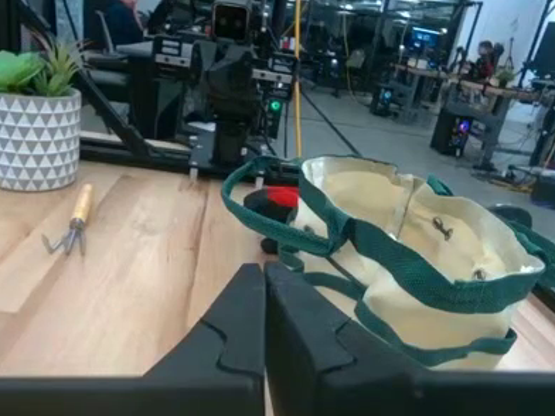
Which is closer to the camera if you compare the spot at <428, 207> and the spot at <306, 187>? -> The spot at <306, 187>
